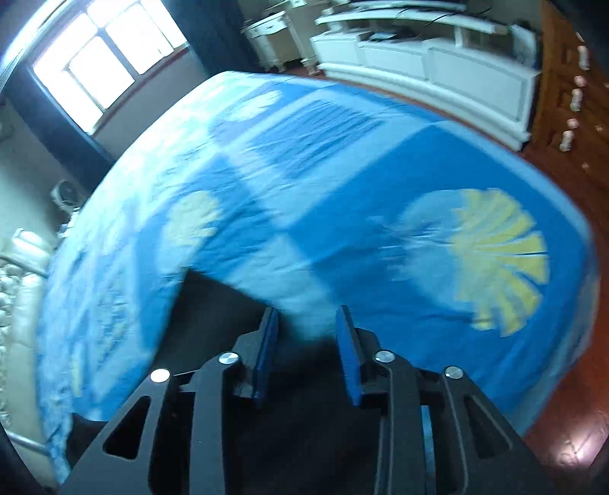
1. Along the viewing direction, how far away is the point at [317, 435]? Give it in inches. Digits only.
5.1
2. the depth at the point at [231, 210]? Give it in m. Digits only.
0.266
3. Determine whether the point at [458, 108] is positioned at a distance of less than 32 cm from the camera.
no
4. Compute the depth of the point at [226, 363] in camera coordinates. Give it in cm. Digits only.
7.1
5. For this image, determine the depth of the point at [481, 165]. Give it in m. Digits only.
0.177
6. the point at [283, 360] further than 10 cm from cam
yes
